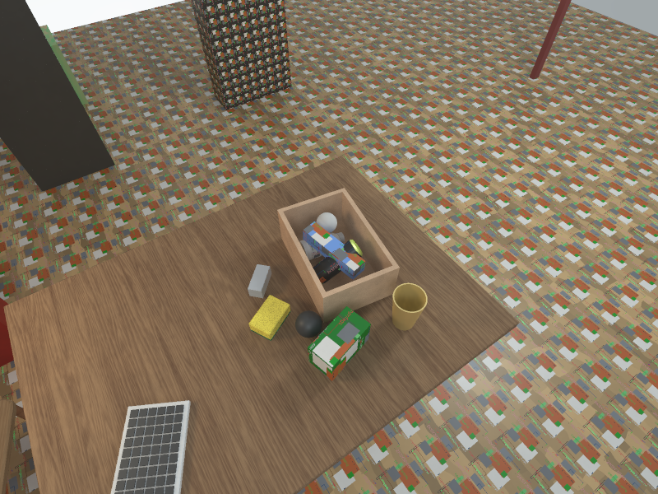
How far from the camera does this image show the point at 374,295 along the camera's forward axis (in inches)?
39.74

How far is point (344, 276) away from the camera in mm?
1081

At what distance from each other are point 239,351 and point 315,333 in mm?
186

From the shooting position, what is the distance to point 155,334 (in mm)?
981

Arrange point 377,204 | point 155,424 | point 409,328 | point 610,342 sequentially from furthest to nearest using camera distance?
1. point 610,342
2. point 377,204
3. point 409,328
4. point 155,424

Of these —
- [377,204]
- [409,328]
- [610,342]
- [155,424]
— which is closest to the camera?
[155,424]

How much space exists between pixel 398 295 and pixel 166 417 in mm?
575

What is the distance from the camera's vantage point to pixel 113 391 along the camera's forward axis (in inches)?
35.32

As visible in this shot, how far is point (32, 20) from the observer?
6.582 ft

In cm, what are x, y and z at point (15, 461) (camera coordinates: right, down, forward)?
(-127.8, 87.2, 163.2)

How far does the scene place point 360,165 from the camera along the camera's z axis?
107.63 inches

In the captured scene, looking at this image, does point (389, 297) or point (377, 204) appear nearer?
point (389, 297)

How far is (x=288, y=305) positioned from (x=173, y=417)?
0.35m

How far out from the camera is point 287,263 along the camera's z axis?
1110 millimetres

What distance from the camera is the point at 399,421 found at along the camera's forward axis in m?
1.72

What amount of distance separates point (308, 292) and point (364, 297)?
154mm

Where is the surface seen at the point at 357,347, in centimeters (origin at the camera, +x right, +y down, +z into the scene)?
(6.6, 23.3, 92.7)

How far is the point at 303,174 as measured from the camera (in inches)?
52.60

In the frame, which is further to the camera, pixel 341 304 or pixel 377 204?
pixel 377 204

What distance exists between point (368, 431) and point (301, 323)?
0.27m

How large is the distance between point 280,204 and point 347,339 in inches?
21.01

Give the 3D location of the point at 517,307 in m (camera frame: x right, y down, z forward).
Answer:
(0.968, 0.310, 2.056)
